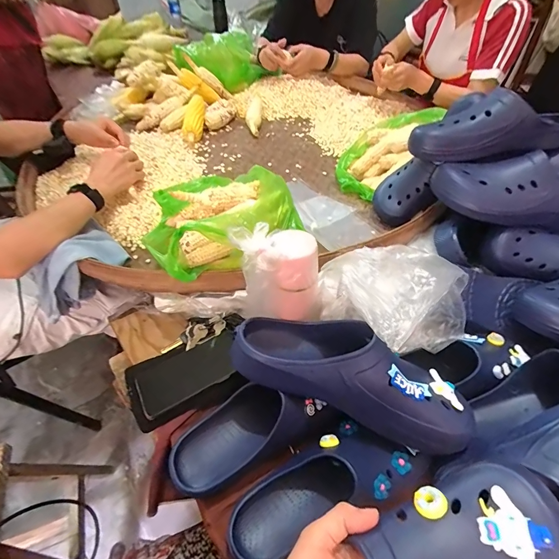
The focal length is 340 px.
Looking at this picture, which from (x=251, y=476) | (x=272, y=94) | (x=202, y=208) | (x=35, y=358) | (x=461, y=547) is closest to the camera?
(x=461, y=547)

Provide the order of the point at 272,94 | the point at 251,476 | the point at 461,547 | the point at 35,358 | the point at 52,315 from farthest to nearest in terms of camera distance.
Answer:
the point at 35,358, the point at 272,94, the point at 52,315, the point at 251,476, the point at 461,547

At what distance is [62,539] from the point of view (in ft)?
2.729

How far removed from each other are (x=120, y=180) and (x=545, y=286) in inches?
34.36

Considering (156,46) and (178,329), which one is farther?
(156,46)

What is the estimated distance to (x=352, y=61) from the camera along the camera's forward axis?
1.294 metres

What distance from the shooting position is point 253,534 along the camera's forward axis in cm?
39.7

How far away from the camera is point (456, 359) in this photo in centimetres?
54.8

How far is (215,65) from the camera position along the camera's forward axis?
1.221 meters

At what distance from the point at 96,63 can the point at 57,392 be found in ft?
5.253

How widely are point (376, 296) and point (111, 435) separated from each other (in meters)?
1.208

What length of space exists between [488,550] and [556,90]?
131.3 centimetres

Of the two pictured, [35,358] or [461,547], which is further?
[35,358]

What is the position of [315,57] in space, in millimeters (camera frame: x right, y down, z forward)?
(139, -868, 1308)

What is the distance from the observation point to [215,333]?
600 millimetres

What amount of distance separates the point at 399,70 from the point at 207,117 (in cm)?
61.9

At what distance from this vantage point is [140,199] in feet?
2.699

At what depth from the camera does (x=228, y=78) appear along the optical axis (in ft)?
4.239

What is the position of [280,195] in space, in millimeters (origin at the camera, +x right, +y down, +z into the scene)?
(2, -159, 633)

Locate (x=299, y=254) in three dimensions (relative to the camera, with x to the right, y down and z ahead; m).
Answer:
(0.024, -0.030, 0.410)

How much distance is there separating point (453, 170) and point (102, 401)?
1343 millimetres

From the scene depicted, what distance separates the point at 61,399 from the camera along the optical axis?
1310 mm

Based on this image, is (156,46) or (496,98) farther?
(156,46)
